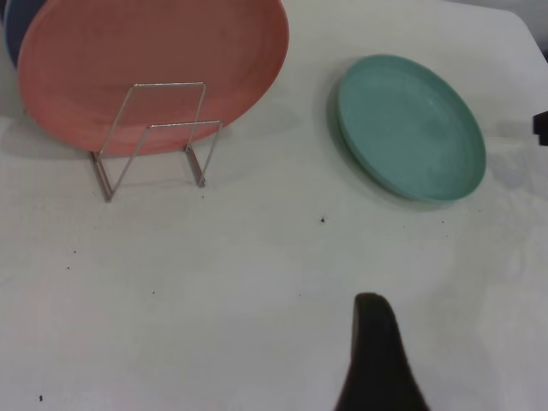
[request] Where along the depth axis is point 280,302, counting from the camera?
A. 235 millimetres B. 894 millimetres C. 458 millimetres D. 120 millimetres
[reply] C. 458 millimetres
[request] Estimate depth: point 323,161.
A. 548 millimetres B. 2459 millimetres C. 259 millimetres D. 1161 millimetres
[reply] A. 548 millimetres
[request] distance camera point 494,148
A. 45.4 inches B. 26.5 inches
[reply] B. 26.5 inches
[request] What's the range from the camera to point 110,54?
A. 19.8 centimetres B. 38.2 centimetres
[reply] B. 38.2 centimetres
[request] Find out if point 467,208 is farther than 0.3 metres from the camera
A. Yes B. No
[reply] A. Yes
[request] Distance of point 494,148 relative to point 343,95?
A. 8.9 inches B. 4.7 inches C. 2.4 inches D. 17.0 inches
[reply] A. 8.9 inches
